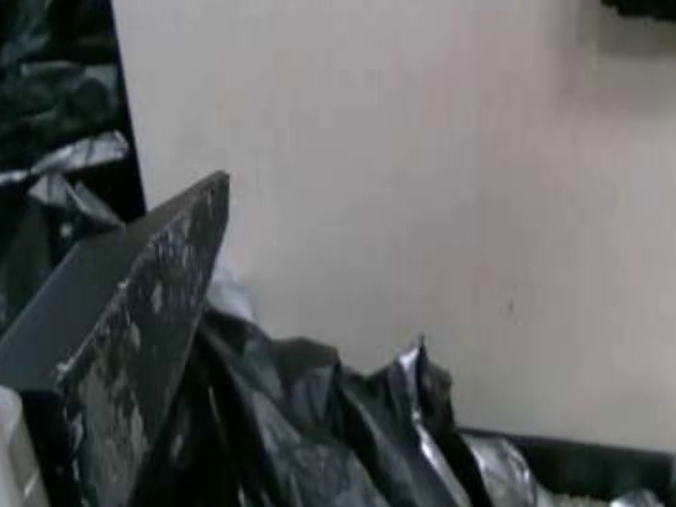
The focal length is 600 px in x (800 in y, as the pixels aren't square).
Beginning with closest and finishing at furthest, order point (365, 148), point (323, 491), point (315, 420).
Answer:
1. point (323, 491)
2. point (315, 420)
3. point (365, 148)

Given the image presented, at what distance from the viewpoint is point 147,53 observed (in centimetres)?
57.1

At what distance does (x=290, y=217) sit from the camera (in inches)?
23.32

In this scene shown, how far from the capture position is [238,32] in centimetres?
53.6

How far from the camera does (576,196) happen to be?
500 millimetres

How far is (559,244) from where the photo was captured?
0.52 metres

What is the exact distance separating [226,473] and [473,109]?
0.28 meters

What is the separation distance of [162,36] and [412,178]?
0.24 metres

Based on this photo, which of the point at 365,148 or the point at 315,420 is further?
the point at 365,148

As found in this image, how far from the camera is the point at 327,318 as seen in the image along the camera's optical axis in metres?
0.62

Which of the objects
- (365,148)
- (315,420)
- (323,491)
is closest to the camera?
(323,491)

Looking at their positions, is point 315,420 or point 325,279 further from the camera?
point 325,279

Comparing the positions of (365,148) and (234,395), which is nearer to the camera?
(234,395)

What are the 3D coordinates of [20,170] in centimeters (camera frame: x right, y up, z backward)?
(-27.3, 5.6, -56.1)

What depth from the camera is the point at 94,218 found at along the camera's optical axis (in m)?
0.53

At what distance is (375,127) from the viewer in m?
0.53

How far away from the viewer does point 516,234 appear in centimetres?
53.0

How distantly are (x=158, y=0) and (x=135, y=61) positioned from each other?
5.3cm

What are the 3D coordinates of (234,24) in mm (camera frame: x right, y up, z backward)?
(-89, 151, -534)

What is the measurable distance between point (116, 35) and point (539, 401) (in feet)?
1.57

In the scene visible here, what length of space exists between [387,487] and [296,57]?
27.7 centimetres

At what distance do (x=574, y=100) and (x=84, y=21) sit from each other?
464 millimetres

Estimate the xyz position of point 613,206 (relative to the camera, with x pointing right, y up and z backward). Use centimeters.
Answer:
(23.6, 2.9, -49.4)
